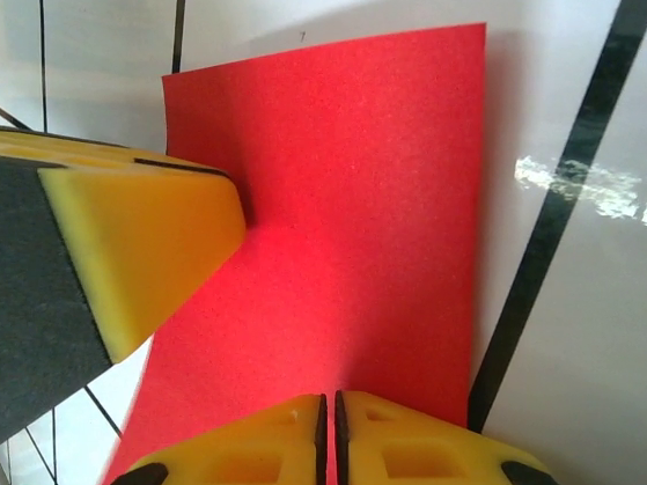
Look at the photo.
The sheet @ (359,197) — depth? approx. 8.3 centimetres
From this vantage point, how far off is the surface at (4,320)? approx. 7.2 centimetres
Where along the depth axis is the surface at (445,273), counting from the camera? approx. 7.4 centimetres
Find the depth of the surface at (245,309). approx. 11.0 centimetres
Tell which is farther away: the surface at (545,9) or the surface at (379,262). the surface at (379,262)
